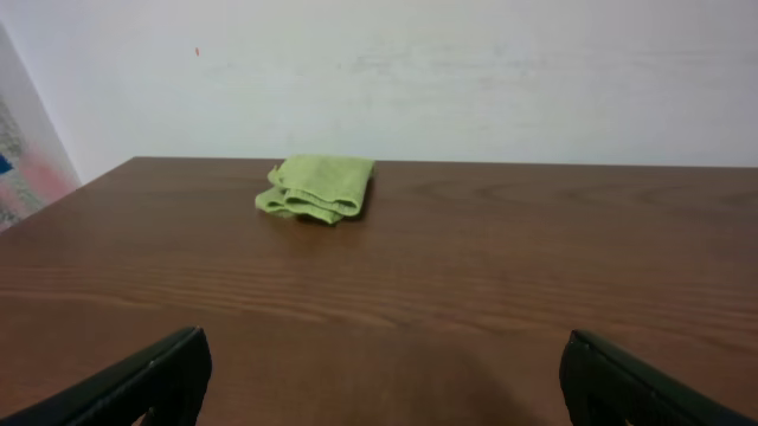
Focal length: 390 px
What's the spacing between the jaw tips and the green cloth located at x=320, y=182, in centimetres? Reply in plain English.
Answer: The green cloth located at x=320, y=182 lies roughly 40.1 centimetres from the fingertips.
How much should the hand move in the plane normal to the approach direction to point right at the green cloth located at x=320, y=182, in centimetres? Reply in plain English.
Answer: To line the gripper up with the green cloth located at x=320, y=182 in its own frame, it should move 7.7 centimetres to the left and 10.5 centimetres down.
